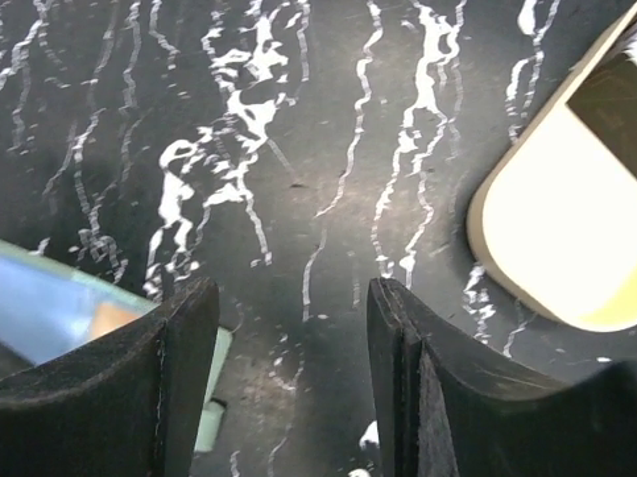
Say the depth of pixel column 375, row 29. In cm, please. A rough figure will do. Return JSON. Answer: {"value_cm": 31}
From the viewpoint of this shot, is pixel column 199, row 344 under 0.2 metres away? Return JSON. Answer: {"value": true}
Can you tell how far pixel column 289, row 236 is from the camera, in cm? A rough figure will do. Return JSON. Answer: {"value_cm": 30}
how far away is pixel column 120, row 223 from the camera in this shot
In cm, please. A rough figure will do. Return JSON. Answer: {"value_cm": 30}
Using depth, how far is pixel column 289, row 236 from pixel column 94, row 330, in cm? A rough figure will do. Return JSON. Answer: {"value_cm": 12}
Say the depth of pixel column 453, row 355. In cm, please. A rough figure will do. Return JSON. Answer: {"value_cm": 9}
